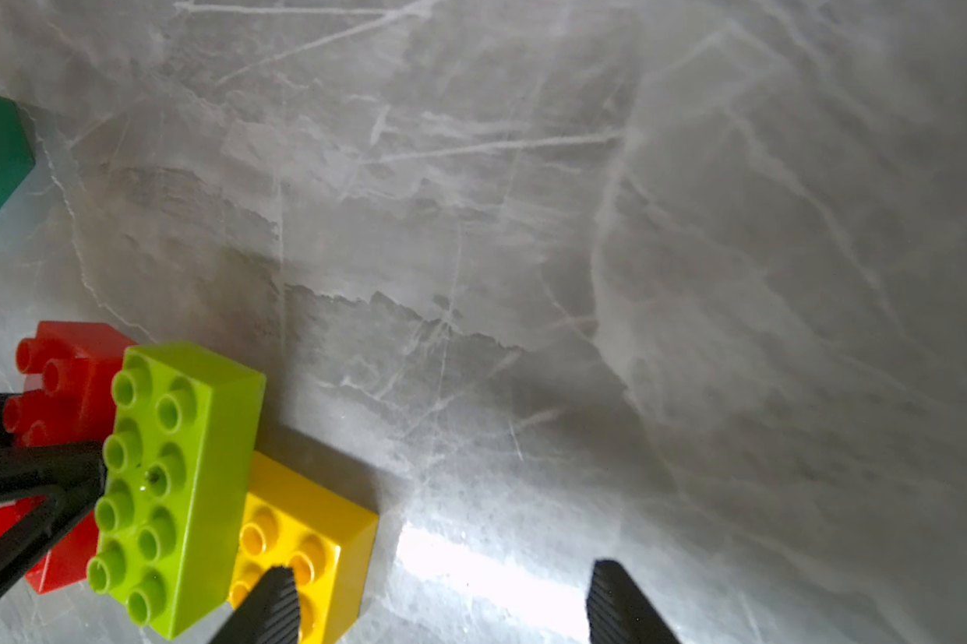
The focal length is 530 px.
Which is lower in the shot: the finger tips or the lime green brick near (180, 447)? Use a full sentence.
In the shot, the finger tips appear lower than the lime green brick near (180, 447).

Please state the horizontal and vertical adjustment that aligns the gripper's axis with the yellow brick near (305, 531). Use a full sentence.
It's 3.3 centimetres to the left and 2.4 centimetres down in the gripper's frame.

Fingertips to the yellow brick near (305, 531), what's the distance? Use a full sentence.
The gap from the gripper tips to the yellow brick near (305, 531) is around 5.3 centimetres.

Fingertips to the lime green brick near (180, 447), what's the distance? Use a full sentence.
The gap from the gripper tips to the lime green brick near (180, 447) is around 7.3 centimetres.

